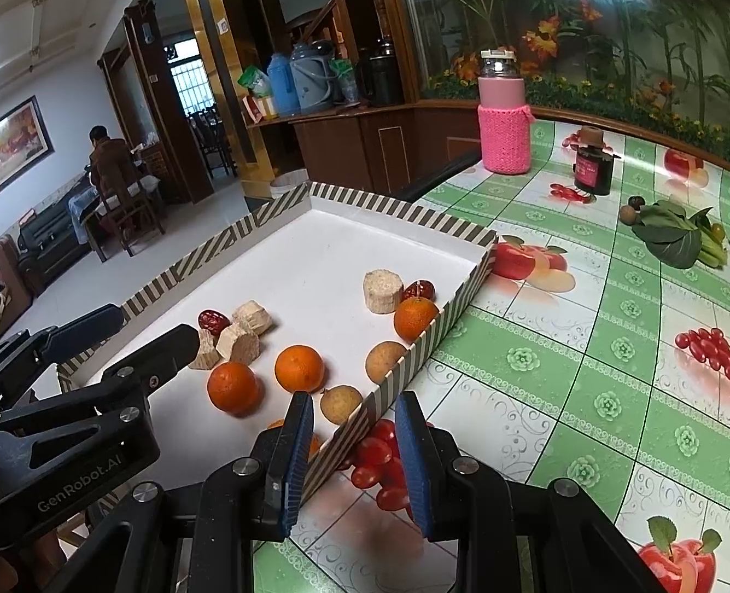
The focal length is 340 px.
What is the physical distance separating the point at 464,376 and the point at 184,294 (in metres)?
0.256

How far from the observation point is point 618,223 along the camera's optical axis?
31.3cm

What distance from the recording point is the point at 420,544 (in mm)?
128

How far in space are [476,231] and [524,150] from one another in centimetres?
26.2

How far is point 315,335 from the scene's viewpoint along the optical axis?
0.243 meters

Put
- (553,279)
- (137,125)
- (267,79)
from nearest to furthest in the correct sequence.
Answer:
(553,279) < (267,79) < (137,125)

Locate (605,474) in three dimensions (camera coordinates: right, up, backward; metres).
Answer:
(0.133, -0.093, -0.130)

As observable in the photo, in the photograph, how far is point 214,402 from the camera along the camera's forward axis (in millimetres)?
187

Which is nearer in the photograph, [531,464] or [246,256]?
[531,464]

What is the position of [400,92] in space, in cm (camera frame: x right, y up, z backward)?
(16.2, 88.4, -126.8)

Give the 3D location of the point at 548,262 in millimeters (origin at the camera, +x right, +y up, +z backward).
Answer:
(169, 33, -277)

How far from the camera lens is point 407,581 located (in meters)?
0.114

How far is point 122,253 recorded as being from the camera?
8.786ft

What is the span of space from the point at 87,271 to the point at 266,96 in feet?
8.875

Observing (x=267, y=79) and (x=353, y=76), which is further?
(x=267, y=79)

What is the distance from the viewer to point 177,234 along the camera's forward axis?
8.603ft

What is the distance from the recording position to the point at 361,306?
26.1 centimetres

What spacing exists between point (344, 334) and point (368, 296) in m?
0.034

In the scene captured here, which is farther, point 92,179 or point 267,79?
point 92,179

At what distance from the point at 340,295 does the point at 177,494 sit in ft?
0.710

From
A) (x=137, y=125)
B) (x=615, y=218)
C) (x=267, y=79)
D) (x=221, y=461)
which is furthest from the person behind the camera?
(x=137, y=125)

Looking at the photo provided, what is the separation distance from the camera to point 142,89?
2464 millimetres

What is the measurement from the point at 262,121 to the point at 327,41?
59.5cm
